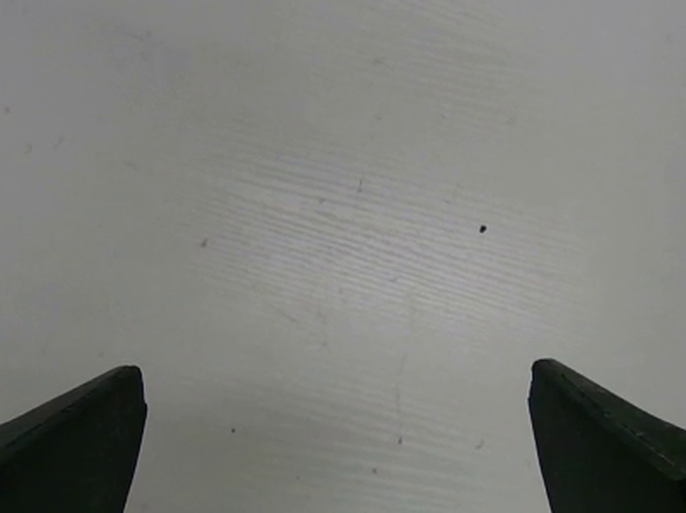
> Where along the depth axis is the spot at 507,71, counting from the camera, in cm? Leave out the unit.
32.3
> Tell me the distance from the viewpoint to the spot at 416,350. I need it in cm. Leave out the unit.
30.3
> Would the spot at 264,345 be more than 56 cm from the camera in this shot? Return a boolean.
false
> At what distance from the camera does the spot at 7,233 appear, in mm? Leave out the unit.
288
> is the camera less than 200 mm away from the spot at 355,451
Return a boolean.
false
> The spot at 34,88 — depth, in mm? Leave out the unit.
295
